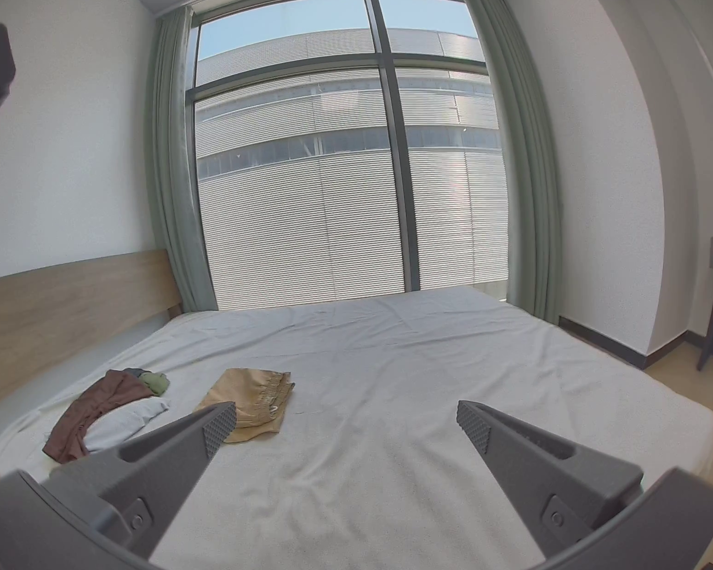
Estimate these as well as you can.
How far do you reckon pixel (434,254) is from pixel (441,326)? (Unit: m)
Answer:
0.71
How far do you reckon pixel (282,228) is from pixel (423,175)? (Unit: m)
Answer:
0.97
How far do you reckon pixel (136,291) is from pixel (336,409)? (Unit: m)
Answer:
1.34
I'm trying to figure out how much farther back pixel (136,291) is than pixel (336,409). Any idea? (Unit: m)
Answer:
0.52
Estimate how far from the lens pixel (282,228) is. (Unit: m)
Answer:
1.49
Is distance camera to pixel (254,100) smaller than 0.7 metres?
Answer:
No.
